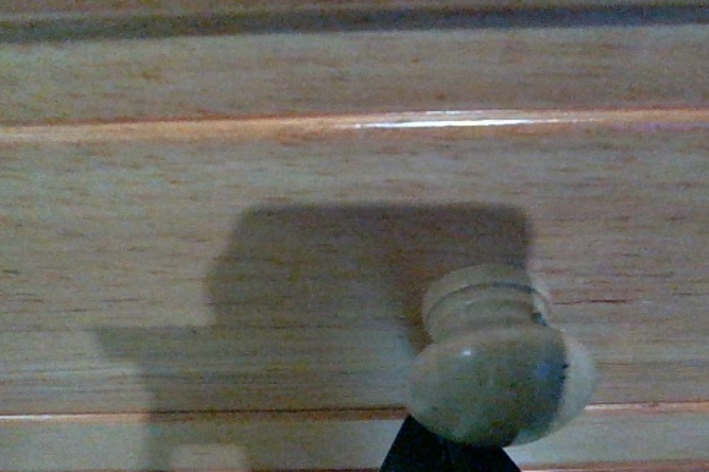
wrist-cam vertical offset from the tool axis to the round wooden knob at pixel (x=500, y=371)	Up by 1.0 inches.
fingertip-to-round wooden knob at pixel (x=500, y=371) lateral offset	Right by 0.2 inches.
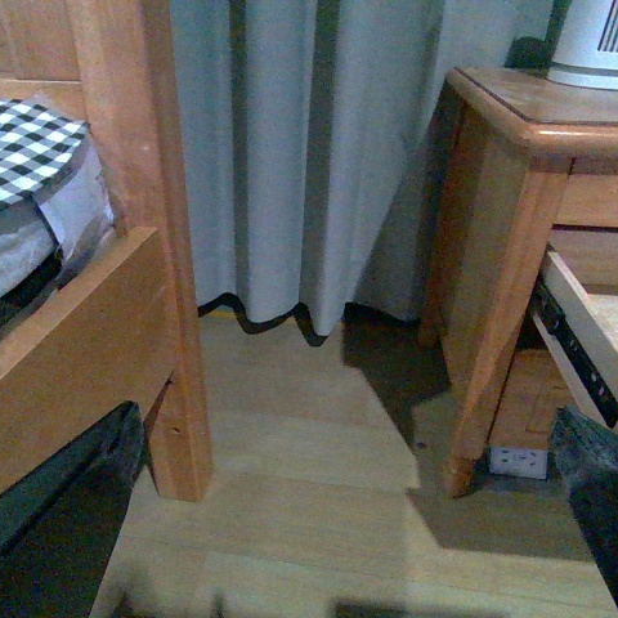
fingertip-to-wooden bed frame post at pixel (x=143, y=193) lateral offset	Left by 5.7 inches.
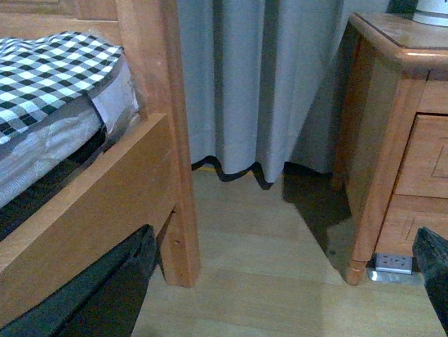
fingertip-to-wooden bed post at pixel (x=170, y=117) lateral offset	Left by 5.1 inches.
